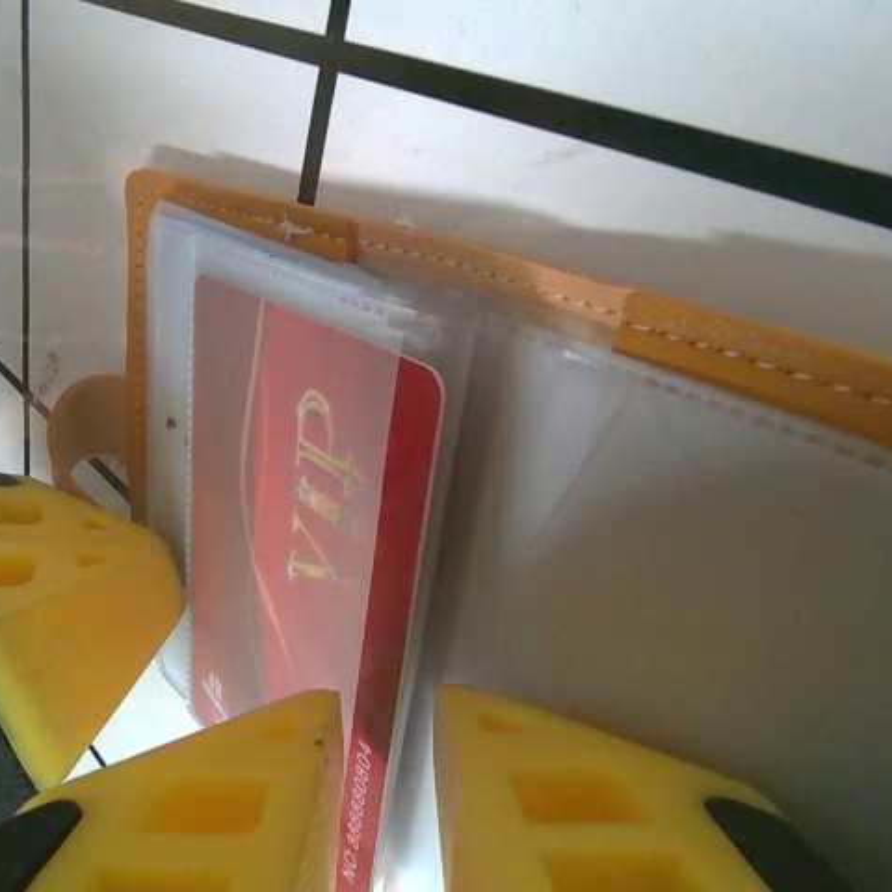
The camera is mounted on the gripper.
**Question:** From the fingertips, how would one move along the gripper's axes to arrive at the reddish card? A rough figure will do. Don't use digits.
**Answer:** one centimetre left, three centimetres up, two centimetres forward

